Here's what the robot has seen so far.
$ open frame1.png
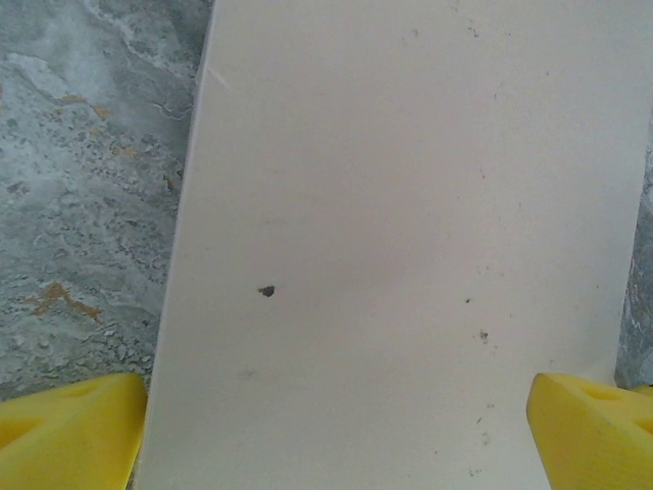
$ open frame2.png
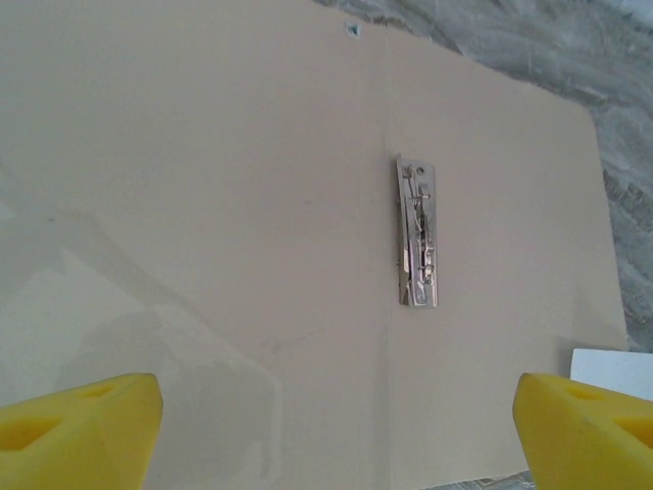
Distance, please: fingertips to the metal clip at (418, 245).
18 centimeters
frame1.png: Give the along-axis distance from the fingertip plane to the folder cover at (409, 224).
6 centimeters
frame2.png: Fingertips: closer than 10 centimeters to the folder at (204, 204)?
no
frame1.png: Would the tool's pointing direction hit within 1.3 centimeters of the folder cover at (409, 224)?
no
